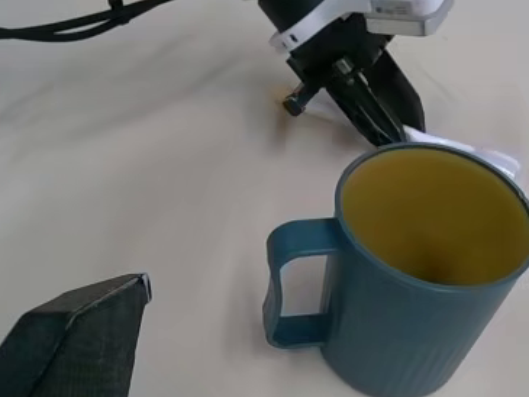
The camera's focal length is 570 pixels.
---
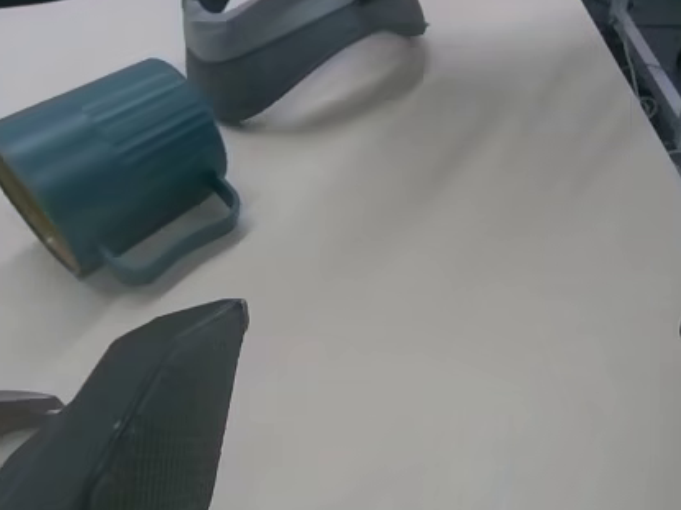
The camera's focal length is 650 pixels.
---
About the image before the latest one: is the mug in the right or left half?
Right.
